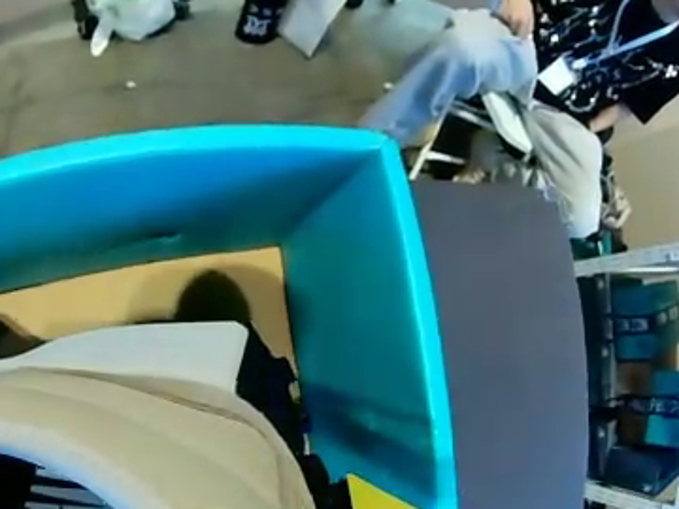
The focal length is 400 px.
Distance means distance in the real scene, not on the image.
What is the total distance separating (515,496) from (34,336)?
410mm

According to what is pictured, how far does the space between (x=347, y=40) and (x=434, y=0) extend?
24.48 inches

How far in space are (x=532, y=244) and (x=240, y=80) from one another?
3.532 feet

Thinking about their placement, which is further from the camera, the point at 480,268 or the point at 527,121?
the point at 527,121

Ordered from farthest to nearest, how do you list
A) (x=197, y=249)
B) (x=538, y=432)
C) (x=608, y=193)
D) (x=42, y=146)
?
(x=608, y=193), (x=42, y=146), (x=538, y=432), (x=197, y=249)

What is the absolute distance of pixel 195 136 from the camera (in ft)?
0.36

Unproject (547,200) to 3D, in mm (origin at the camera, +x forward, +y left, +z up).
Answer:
(389, -225, 67)

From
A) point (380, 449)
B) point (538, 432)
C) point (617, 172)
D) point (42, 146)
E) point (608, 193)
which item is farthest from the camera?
point (617, 172)

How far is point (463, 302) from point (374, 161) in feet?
0.69

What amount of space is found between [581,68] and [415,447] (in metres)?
1.10

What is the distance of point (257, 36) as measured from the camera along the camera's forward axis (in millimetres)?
1176

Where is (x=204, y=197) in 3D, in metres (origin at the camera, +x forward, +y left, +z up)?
(0.146, 0.051, 0.023)

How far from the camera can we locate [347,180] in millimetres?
154

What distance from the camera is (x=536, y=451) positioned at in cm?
31.7

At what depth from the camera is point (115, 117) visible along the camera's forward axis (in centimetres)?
97.8

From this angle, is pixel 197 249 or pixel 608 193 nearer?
pixel 197 249

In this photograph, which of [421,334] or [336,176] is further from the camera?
[336,176]

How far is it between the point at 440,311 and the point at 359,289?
167 millimetres

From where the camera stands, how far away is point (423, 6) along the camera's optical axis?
1.62 metres

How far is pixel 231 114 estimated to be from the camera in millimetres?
1110

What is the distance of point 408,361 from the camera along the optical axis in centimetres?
12.7

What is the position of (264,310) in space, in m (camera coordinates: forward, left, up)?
(0.238, 0.045, -0.033)

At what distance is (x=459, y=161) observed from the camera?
4.015 ft
